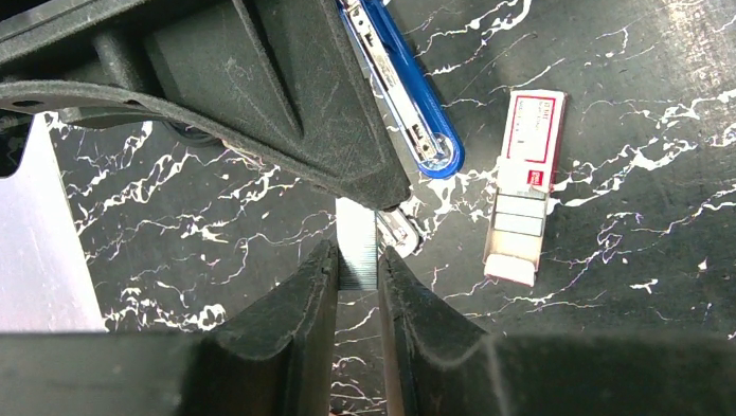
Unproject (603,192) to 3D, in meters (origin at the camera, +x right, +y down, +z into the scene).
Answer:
(0.158, -0.011, 0.307)

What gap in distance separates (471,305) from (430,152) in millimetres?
123

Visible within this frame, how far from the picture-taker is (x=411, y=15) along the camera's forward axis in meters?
0.351

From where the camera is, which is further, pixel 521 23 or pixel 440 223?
pixel 440 223

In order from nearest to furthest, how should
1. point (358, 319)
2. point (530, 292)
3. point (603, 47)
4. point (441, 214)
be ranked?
1. point (603, 47)
2. point (530, 292)
3. point (441, 214)
4. point (358, 319)

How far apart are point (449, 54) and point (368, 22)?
2.59 inches

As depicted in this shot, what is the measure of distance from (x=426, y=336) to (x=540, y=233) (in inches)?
10.50

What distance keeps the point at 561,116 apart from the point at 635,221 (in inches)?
3.32

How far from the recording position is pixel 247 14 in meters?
0.119

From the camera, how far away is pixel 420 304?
0.093 m

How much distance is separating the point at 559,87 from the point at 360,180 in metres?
0.235

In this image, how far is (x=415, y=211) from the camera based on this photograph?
1.203 ft

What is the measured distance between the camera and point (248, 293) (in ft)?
1.483

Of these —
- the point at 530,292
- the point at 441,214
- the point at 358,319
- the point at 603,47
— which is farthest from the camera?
the point at 358,319

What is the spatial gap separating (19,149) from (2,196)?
0.453 meters

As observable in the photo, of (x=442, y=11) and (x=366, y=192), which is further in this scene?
(x=442, y=11)

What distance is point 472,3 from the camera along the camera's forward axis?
13.00 inches

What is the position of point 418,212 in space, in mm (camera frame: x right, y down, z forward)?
(41, 3, 366)

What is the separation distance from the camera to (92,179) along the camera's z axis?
53.9cm

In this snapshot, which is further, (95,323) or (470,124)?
(95,323)

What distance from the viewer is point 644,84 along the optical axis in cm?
28.9

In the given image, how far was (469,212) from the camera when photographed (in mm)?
348

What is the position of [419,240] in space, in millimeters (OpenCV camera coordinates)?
(42, 26, 367)
